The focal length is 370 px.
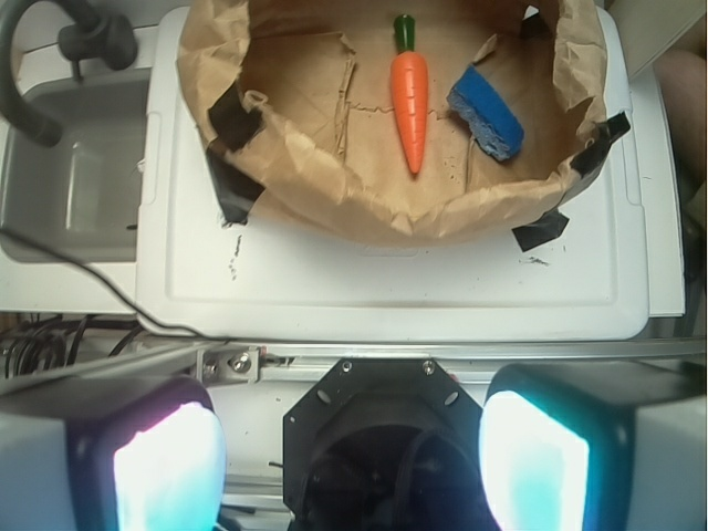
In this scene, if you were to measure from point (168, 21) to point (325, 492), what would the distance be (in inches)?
15.81

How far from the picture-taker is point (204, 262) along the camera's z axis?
298mm

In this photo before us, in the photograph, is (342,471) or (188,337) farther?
(188,337)

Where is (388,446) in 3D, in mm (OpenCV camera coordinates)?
(28, 94, 193)

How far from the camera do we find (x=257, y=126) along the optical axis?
18.1 centimetres

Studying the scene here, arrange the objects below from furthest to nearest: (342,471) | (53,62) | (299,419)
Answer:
(53,62), (299,419), (342,471)

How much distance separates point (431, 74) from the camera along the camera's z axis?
29.9cm

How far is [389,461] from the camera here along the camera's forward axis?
0.190 meters

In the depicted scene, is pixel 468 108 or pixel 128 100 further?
pixel 128 100

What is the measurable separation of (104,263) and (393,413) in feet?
0.885

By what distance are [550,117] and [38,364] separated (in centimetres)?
47.1

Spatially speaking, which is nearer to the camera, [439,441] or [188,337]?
[439,441]

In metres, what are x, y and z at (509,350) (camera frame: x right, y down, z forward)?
(0.134, 0.062, 0.279)

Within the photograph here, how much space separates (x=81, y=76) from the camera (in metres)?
0.333

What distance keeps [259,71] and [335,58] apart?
0.218 feet

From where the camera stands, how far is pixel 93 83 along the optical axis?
0.335 metres

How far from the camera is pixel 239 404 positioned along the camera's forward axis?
0.294 metres

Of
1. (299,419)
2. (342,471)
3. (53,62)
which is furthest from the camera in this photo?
(53,62)

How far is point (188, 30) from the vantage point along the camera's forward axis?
0.685 ft

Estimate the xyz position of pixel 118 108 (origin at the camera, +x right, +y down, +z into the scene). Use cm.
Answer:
(-21.8, -16.2, 35.0)

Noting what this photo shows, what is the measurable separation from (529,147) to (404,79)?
114 mm

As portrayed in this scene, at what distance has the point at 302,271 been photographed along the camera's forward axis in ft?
0.963

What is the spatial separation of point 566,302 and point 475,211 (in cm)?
17.3
